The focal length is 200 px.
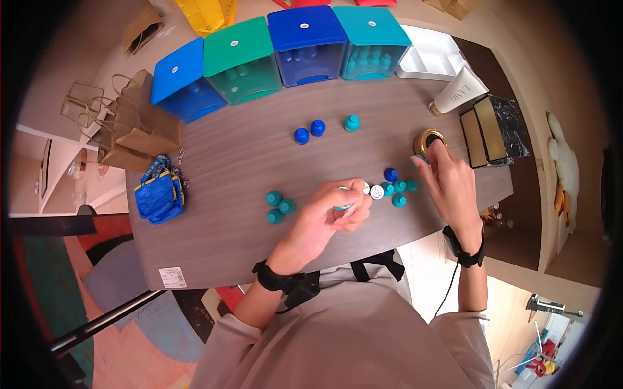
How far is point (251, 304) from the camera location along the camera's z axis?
0.286 metres

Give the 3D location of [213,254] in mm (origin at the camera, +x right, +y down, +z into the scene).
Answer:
(-198, 120, 352)

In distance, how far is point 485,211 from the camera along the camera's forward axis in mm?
694

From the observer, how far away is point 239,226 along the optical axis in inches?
13.77

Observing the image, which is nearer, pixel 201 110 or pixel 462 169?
pixel 462 169

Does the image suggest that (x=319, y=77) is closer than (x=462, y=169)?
No

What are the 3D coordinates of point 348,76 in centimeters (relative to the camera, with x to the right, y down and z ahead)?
(7.5, -24.1, 35.2)

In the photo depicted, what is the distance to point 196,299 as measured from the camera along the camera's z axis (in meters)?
0.624

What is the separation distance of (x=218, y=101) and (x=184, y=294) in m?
0.692

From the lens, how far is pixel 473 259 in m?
0.232

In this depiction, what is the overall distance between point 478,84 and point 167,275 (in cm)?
73.8

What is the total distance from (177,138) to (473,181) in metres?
0.565

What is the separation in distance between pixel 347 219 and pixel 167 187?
13.37 inches

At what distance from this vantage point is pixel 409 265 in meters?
1.038

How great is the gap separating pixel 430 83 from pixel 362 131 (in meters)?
0.233

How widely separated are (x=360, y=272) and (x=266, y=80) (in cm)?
46.5

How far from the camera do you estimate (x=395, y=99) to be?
0.361 meters

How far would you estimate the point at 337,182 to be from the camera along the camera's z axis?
24.1 cm

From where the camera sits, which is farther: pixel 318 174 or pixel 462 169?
pixel 318 174

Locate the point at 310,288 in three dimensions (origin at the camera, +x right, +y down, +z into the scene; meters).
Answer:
(-0.002, 0.131, 0.256)

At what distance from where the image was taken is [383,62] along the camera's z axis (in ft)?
1.087
